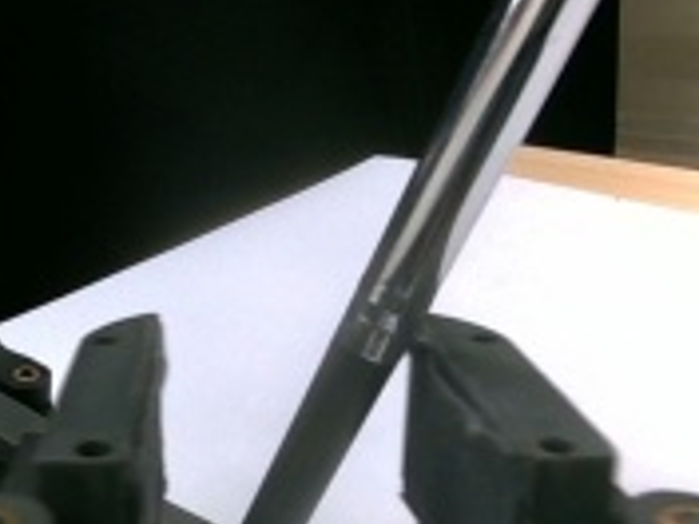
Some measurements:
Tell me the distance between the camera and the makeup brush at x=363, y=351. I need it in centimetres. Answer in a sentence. The distance from the camera to the makeup brush at x=363, y=351 is 9.0 cm.
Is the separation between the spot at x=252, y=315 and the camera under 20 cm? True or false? false
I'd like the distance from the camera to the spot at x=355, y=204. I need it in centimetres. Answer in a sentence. The depth of the spot at x=355, y=204 is 54.1 cm.
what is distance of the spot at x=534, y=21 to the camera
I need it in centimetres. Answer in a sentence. From the viewpoint of this photo, the spot at x=534, y=21 is 7.5 cm away.
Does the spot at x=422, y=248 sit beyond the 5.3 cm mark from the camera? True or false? true
